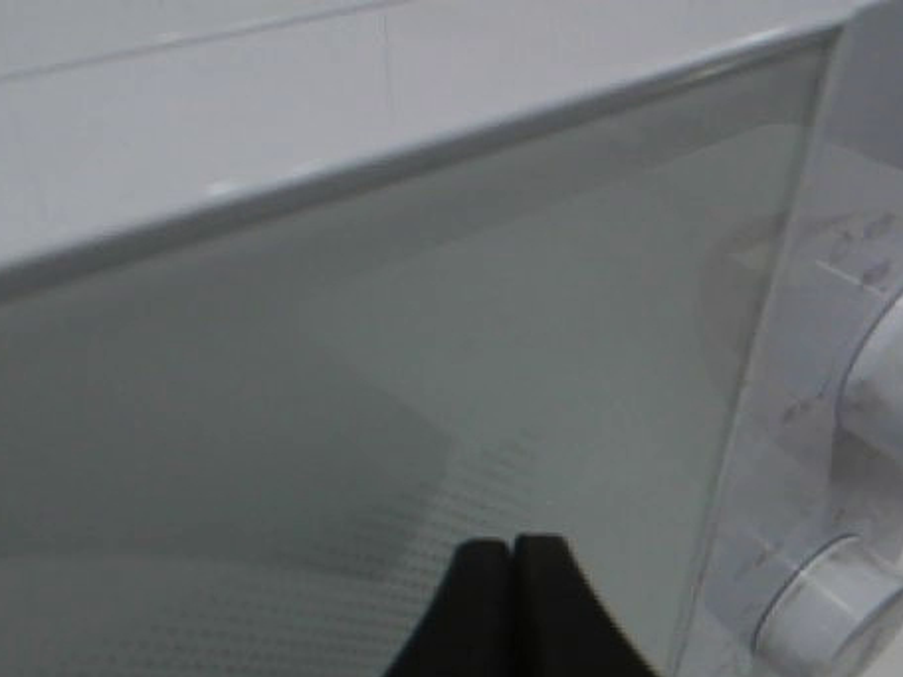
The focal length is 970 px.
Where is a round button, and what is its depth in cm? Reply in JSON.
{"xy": [846, 602], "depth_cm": 23.1}
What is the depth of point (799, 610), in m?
0.23
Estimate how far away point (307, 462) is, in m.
0.11
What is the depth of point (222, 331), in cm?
9.1
